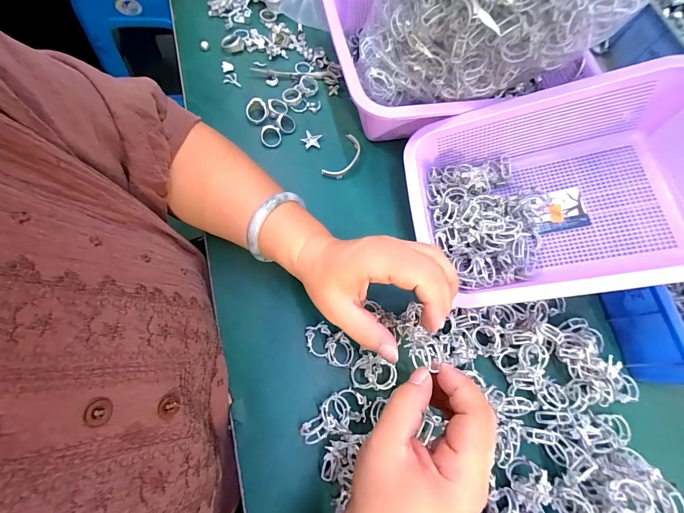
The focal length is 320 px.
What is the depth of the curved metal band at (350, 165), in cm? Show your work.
Edge pixels: (355, 137), (328, 177)
Actual span ≈ 5.7 cm
Span in the image = √((355 - 328)² + (177 - 137)²) = 48 px
Distance from the camera = focal length × actual span / span in the image = 320 × 5.7 / 48 = 38.0 cm
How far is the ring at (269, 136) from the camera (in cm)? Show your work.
Edge pixels: (271, 124), (271, 148)
Actual span ≈ 2.8 cm
Span in the image = 148 - 124 = 24 px
Distance from the camera = focal length × actual span / span in the image = 320 × 2.8 / 24 = 37.3 cm
